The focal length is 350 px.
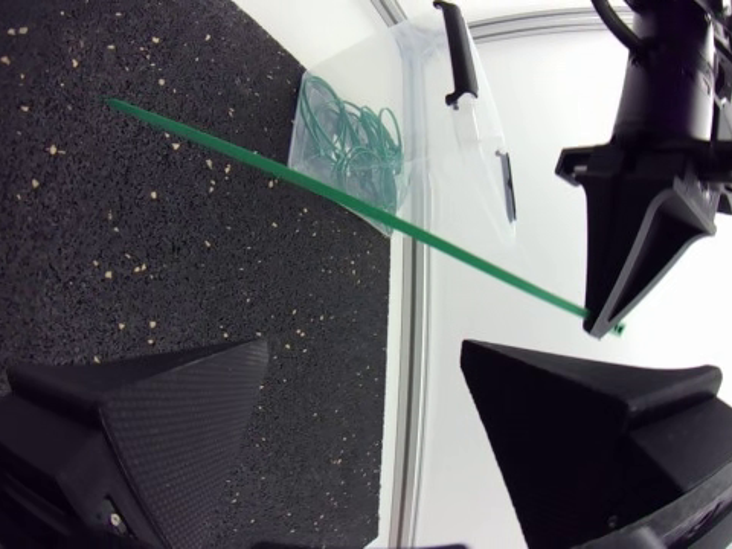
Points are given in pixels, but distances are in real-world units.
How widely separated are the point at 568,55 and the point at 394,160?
0.61 m

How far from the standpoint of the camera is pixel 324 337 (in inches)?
13.77

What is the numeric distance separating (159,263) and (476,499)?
586 mm

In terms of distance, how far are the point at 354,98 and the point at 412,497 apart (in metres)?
0.58

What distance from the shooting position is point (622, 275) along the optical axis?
0.12 metres

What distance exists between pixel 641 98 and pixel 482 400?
14.9 centimetres

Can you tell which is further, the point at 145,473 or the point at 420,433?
the point at 420,433

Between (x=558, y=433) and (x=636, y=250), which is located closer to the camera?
(x=558, y=433)

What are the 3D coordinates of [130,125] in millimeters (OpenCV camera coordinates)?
(-149, -92, 167)

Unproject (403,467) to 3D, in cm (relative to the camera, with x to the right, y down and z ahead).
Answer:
(6.1, 32.3, 51.4)

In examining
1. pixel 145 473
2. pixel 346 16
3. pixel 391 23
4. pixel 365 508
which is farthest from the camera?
pixel 391 23

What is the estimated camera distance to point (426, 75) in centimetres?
23.1

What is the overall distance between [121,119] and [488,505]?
0.69m

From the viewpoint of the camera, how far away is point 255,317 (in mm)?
267

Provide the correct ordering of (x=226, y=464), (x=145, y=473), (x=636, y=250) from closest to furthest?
(x=145, y=473)
(x=226, y=464)
(x=636, y=250)

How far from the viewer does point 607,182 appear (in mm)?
124

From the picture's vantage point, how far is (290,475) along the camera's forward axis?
0.933 feet

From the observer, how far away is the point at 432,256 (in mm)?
604

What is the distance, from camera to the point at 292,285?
0.31 meters

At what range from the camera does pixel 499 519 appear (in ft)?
1.50

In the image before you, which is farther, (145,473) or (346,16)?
(346,16)

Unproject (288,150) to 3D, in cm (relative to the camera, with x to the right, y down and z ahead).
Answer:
(-7.3, -11.7, 30.9)

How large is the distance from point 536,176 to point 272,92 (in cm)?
46.4
